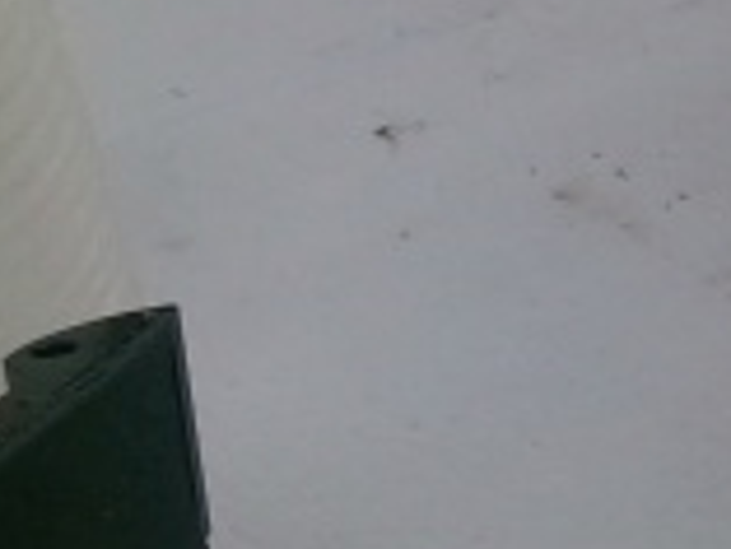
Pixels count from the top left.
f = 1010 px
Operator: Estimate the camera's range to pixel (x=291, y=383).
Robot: Its depth is about 18.6 centimeters.
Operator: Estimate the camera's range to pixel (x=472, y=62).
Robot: Its depth is about 28.5 centimeters.
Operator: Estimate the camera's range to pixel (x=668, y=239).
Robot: Its depth is about 21.1 centimeters.
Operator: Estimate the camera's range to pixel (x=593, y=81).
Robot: Its depth is about 27.1 centimeters.
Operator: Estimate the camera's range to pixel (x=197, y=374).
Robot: Its depth is about 19.0 centimeters.
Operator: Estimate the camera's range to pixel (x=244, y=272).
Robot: Its depth is about 21.4 centimeters.
